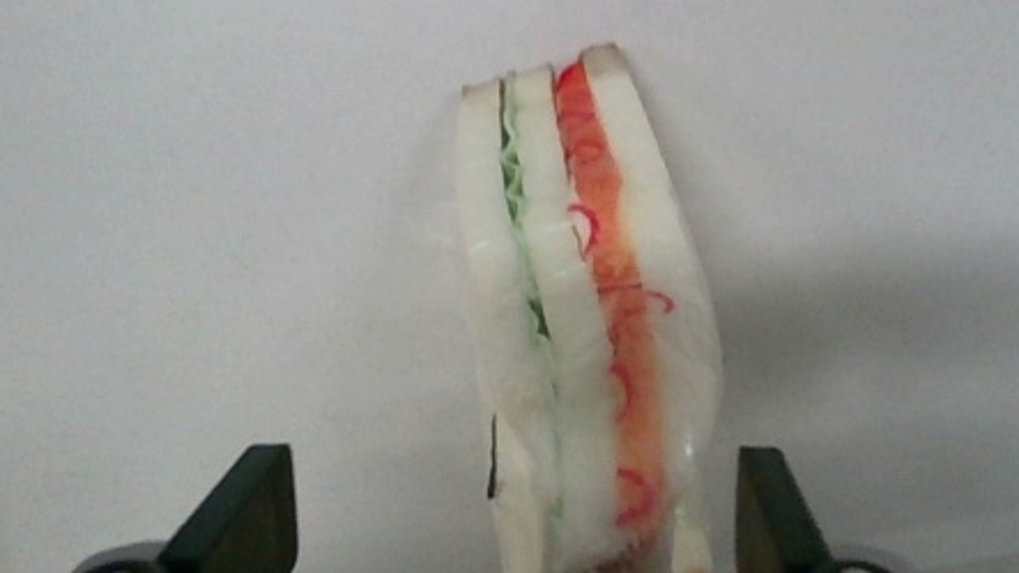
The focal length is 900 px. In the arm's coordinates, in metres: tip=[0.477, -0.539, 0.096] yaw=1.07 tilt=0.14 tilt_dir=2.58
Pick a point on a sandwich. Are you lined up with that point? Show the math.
Sandwich: pixel (587, 360)
Spot straight below the gripper: (529, 430)
Error right in the picture ≈ 0.013 m
Error up in the picture ≈ 0.014 m
Picture right, in the arm's axes = (cos(yaw), sin(yaw)) = (cos(1.07), sin(1.07)) = (0.480, 0.877)
Picture up, in the arm's axes = (-sin(yaw), cos(yaw)) = (-0.877, 0.480)
Move = error right * picture right + error up * picture up = 0.013 * (0.480, 0.877) + 0.014 * (-0.877, 0.480) = (-0.006, 0.018) m
Goal = tip + move = (0.477, -0.539) + (-0.006, 0.018) = (0.471, -0.521) m
Length of the move = sqrt((-0.006)^2 + 0.018^2) = 0.019 m
Lined up (within 0.02 m)? 0.019 < 0.02, so yes
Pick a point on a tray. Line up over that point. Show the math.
Tray: pixel (192, 83)
Spot straight below the gripper: (529, 430)
Error right in the picture ≈ -0.097 m
Error up in the picture ≈ 0.080 m
Picture right, in the arm's axes = (cos(yaw), sin(yaw)) = (cos(1.07), sin(1.07)) = (0.480, 0.877)
Picture up, in the arm's axes = (-sin(yaw), cos(yaw)) = (-0.877, 0.480)
Move = error right * picture right + error up * picture up = -0.097 * (0.480, 0.877) + 0.080 * (-0.877, 0.480) = (-0.117, -0.047) m
Goal = tip + move = (0.477, -0.539) + (-0.117, -0.047) = (0.360, -0.586) m
Length of the move = sqrt((-0.117)^2 + (-0.047)^2) = 0.126 m
Already lined up (within 0.02 m)? 0.126 >= 0.02, so no
